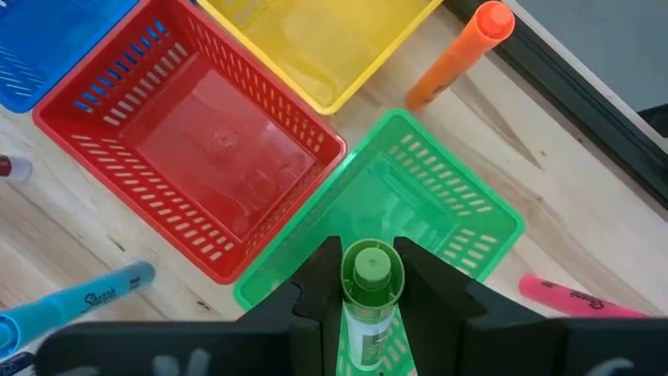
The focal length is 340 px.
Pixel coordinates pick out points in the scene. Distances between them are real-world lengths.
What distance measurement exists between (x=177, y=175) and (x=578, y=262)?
322mm

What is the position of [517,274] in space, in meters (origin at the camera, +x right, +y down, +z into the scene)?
(0.145, 0.067, 0.268)

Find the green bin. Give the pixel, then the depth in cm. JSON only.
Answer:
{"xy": [438, 204], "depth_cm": 26.1}

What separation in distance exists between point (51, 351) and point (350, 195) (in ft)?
0.74

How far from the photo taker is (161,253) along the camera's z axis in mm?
250

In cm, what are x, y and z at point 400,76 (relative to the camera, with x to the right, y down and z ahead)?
(5.2, -8.9, 26.8)

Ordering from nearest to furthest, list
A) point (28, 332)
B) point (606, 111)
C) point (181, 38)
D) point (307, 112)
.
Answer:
point (28, 332) → point (307, 112) → point (181, 38) → point (606, 111)

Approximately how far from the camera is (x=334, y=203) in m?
0.26

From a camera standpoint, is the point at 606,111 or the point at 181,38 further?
the point at 606,111

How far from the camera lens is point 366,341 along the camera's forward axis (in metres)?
0.12

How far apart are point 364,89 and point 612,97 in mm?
203

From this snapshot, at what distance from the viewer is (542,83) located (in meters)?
0.26

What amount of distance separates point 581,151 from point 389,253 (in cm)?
26.7

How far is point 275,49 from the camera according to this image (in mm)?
258

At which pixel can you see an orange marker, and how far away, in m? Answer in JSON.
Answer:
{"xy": [458, 54], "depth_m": 0.174}

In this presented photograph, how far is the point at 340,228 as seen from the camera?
258 millimetres

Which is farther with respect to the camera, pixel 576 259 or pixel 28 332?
pixel 576 259

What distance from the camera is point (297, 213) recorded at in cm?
20.1

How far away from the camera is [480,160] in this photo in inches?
10.60
